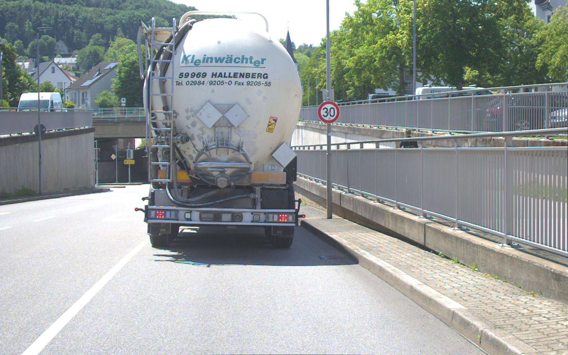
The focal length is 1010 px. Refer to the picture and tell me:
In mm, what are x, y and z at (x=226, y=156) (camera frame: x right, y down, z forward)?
(-833, -252, 15202)

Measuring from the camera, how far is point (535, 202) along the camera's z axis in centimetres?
1067

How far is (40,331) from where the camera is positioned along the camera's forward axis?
8.86 m

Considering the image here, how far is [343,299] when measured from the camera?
11.2 m

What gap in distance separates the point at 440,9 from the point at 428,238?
80.5 ft

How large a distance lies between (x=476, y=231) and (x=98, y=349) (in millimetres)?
7126

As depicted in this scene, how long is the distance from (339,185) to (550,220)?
807 inches

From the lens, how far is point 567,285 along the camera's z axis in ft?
29.9

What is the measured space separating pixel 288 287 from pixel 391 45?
41.4 meters

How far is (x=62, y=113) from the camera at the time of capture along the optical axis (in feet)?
188

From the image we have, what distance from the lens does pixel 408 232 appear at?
17311 mm

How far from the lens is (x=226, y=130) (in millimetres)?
15259

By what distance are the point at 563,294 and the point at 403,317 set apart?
154 centimetres

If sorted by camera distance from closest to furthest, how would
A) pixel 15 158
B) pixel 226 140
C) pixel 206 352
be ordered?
pixel 206 352 → pixel 226 140 → pixel 15 158

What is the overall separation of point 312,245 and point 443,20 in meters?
24.6

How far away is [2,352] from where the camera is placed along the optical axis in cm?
780

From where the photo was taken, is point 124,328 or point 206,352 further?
point 124,328

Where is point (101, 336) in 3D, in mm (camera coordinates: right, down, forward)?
(-1533, 1370, 8620)

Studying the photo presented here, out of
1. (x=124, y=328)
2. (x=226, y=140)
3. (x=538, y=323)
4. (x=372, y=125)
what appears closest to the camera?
(x=538, y=323)

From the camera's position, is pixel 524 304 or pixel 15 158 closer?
pixel 524 304

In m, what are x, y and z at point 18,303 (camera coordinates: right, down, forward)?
(-2.75, 1.34, 10.57)

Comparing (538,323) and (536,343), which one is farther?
(538,323)

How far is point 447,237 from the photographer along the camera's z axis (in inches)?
563
